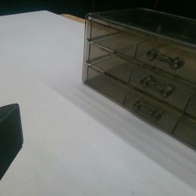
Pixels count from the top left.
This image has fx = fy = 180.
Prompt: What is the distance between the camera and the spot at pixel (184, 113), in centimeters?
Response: It's 19 cm away.

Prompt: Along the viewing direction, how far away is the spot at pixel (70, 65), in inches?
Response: The spot at pixel (70, 65) sits about 13 in away.

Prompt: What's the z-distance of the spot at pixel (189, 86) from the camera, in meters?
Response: Estimated at 0.18 m.

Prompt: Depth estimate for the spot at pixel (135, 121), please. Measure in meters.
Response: I'd estimate 0.23 m.

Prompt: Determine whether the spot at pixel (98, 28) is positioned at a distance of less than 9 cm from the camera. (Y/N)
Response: N

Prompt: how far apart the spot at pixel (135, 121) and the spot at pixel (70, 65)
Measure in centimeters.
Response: That's roughly 17 cm.

